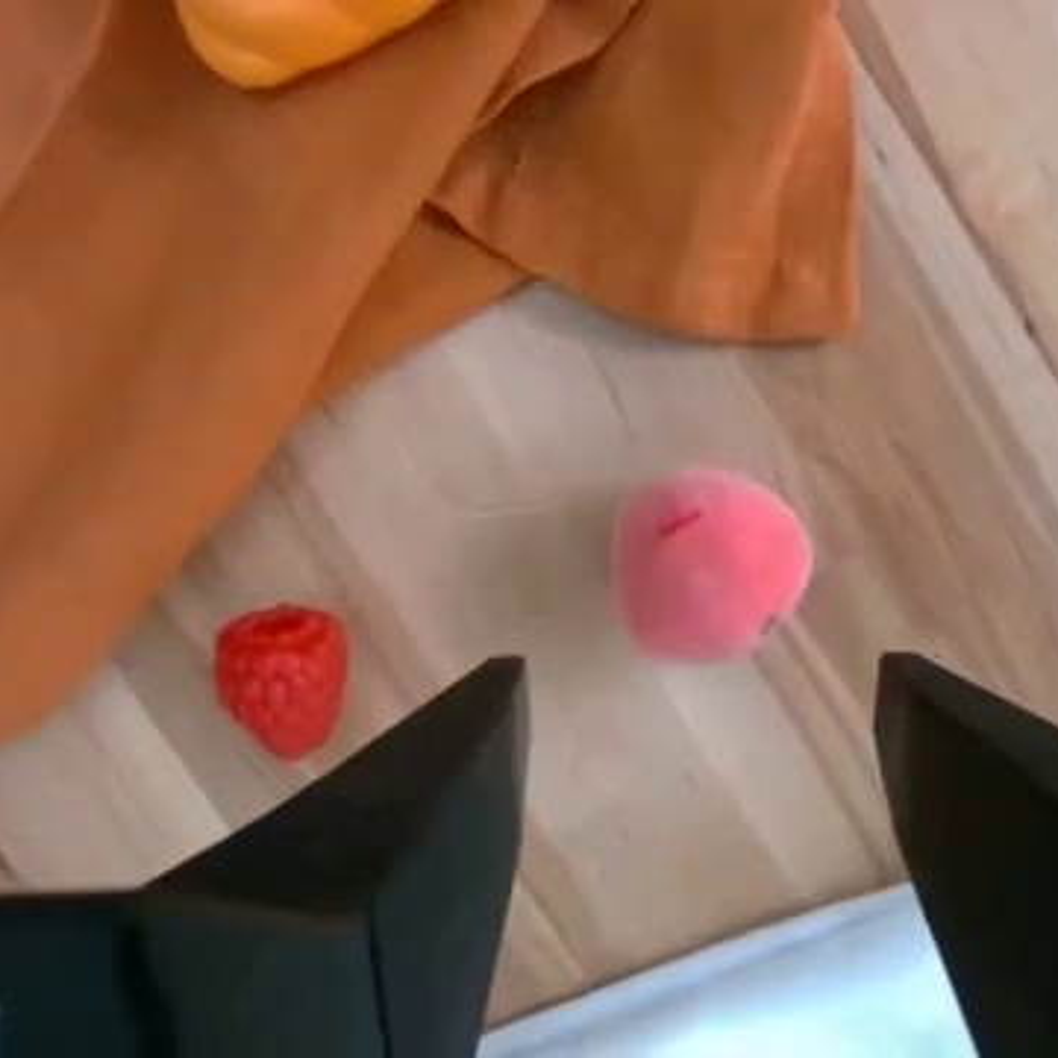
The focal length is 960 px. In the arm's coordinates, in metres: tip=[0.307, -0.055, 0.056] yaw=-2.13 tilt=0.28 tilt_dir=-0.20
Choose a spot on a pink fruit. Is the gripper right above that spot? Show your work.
Pink fruit: pixel (712, 553)
Where the gripper would land: (720, 628)
Error right in the picture ≈ -0.001 m
Error up in the picture ≈ 0.011 m
Picture right, in the arm's axes = (cos(yaw), sin(yaw)) = (cos(-2.13), sin(-2.13)) = (-0.531, -0.848)
Picture up, in the arm's axes = (-sin(yaw), cos(yaw)) = (0.848, -0.531)
Move = error right × picture right + error up × picture up = -0.001 × (-0.531, -0.848) + 0.011 × (0.848, -0.531) = (0.010, -0.005) m
New position = tip + move = (0.307, -0.055) + (0.010, -0.005) = (0.317, -0.060) m
Length of the move = √(0.010² + (-0.005)²) = 0.011 m
Lined up (within 0.02 m)? 0.011 < 0.02, so yes
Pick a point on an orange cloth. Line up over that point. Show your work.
Orange cloth: pixel (48, 260)
Where the gripper would land: (720, 628)
Error right in the picture ≈ -0.120 m
Error up in the picture ≈ 0.059 m
Picture right, in the arm's axes = (cos(yaw), sin(yaw)) = (cos(-2.13), sin(-2.13)) = (-0.531, -0.848)
Picture up, in the arm's axes = (-sin(yaw), cos(yaw)) = (0.848, -0.531)
Move = error right × picture right + error up × picture up = -0.120 × (-0.531, -0.848) + 0.059 × (0.848, -0.531) = (0.114, 0.070) m
New position = tip + move = (0.307, -0.055) + (0.114, 0.070) = (0.421, 0.015) m
Length of the move = √(0.114² + 0.070²) = 0.134 m
Lined up before moving (within 0.02 m)? 0.134 ≥ 0.02, so no
